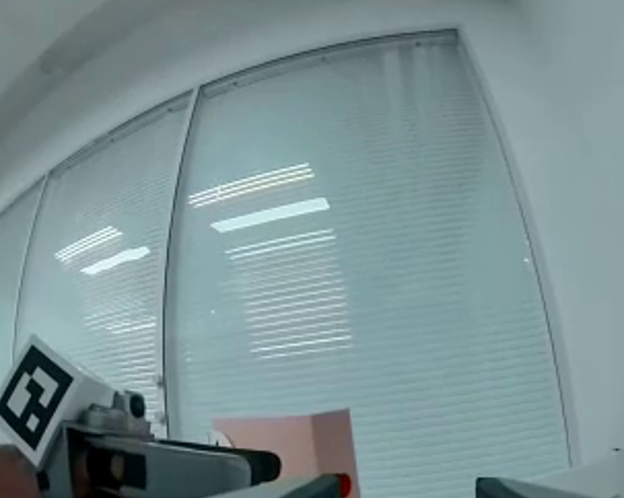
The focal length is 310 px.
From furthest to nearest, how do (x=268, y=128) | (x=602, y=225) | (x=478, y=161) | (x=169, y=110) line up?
1. (x=169, y=110)
2. (x=268, y=128)
3. (x=478, y=161)
4. (x=602, y=225)

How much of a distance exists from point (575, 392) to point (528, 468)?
0.219 metres

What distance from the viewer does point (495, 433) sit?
0.535m

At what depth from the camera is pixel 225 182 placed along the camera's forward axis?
3.580ft

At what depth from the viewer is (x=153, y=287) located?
1.020m

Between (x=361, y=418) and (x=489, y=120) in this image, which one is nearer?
(x=361, y=418)

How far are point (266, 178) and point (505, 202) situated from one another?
0.719 metres

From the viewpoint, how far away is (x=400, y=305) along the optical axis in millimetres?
735

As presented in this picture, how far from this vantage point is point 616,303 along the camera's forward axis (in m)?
0.509

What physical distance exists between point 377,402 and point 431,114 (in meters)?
0.879

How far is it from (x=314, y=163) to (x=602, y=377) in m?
1.001

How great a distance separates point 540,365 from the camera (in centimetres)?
55.7

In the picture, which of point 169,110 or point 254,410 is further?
point 169,110

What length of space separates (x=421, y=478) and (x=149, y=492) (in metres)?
0.660

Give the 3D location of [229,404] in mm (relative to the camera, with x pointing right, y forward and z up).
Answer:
(-241, 793, -401)

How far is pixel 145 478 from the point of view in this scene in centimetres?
14.4

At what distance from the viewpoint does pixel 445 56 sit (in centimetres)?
104.9

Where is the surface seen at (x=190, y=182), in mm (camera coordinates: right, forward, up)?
(-428, 1152, 239)

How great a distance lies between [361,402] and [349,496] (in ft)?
1.447

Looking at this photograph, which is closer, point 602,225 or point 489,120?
point 602,225

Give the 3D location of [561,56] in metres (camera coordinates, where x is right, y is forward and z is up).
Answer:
(0.725, 0.756, 0.684)

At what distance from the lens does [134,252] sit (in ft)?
3.639

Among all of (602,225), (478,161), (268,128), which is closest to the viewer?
(602,225)
